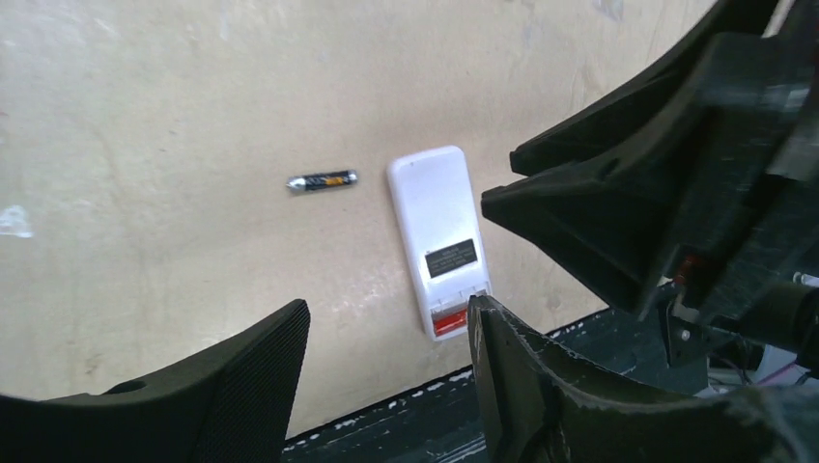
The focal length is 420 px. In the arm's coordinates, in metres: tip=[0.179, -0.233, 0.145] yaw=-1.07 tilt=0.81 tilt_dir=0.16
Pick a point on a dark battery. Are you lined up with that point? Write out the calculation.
Dark battery: at (311, 182)
Spot straight below the gripper: (335, 254)
Error right in the picture: about -0.015 m
Error up in the picture: about 0.046 m
Picture right, in the arm's axes = (cos(yaw), sin(yaw)) = (cos(-1.07), sin(-1.07)) = (0.480, -0.877)
Picture up, in the arm's axes = (-sin(yaw), cos(yaw)) = (0.877, 0.480)
Move = error right * picture right + error up * picture up = -0.015 * (0.480, -0.877) + 0.046 * (0.877, 0.480) = (0.033, 0.035) m
New position = tip + move = (0.179, -0.233) + (0.033, 0.035) = (0.212, -0.198) m
Length of the move = sqrt(0.033^2 + 0.035^2) = 0.048 m
Lined up (within 0.02 m)? 0.048 >= 0.02, so no
